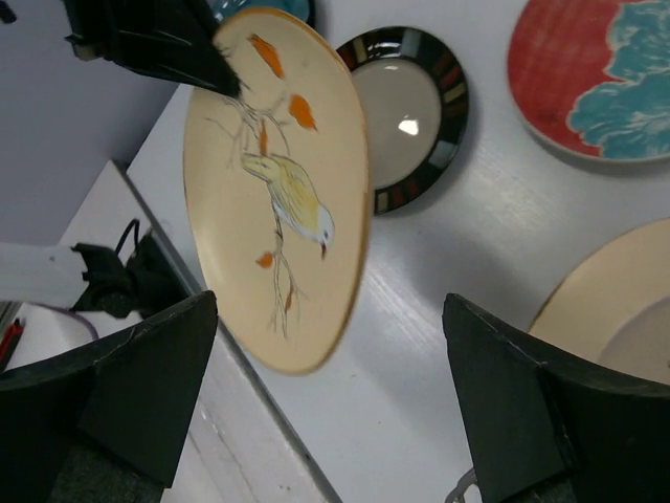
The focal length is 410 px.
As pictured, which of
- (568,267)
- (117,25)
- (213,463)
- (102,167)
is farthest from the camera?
(102,167)

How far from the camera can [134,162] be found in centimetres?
73.3

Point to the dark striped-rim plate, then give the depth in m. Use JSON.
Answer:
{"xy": [452, 105], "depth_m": 0.428}

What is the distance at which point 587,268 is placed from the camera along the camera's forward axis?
0.248 m

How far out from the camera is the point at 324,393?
488mm

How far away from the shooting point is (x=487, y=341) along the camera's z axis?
0.101 m

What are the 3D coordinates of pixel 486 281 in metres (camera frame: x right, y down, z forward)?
(0.143, 0.032, 0.411)

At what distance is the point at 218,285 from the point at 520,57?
1.164ft

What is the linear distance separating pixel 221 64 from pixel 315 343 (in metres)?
0.174

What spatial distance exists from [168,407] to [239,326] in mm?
173

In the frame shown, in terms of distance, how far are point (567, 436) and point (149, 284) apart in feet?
2.037

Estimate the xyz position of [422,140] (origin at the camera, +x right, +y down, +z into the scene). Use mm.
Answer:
(87, -119, 450)

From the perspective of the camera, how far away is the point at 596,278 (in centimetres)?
24.6

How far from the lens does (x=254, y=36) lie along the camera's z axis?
219mm

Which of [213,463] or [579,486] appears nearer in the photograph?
[579,486]

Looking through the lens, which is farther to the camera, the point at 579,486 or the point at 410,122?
the point at 410,122

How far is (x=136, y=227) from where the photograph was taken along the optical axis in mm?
694

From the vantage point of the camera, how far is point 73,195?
30.06 inches
